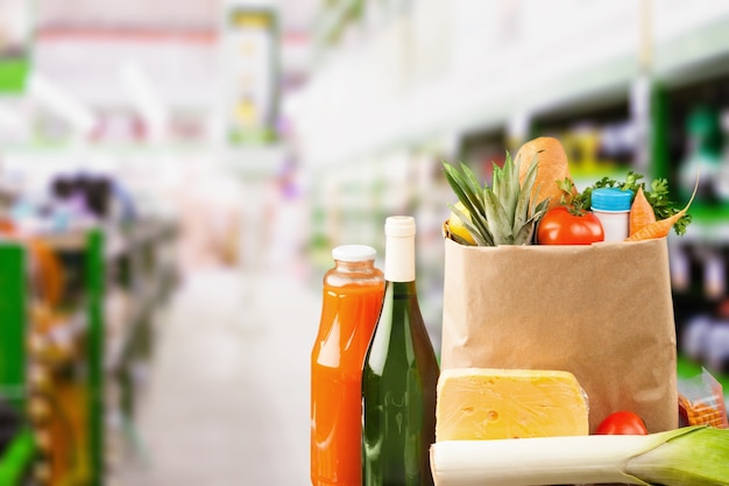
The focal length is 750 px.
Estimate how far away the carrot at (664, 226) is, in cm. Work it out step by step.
Opposite edges: (626, 239), (699, 173)
Real size ≈ 11.3 cm
Size in the image = sqrt((699 - 626)^2 + (239 - 173)^2) = 98 px
Distance = focal length * real size / size in the image = 750 * 11.3 / 98 = 86.5 cm
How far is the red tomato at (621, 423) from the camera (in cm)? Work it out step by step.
Opposite edges: (596, 430), (648, 430)
Real size ≈ 5.8 cm
Size in the image = 648 - 596 = 52 px
Distance = focal length * real size / size in the image = 750 * 5.8 / 52 = 83.7 cm
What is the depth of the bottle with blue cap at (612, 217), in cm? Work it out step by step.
Opposite edges: (611, 187), (611, 241)
Real size ≈ 6.6 cm
Size in the image = 241 - 187 = 54 px
Distance = focal length * real size / size in the image = 750 * 6.6 / 54 = 91.7 cm
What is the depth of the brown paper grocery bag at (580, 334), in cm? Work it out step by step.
Opposite edges: (442, 335), (676, 335)
Real size ≈ 26.3 cm
Size in the image = 676 - 442 = 234 px
Distance = focal length * real size / size in the image = 750 * 26.3 / 234 = 84.3 cm
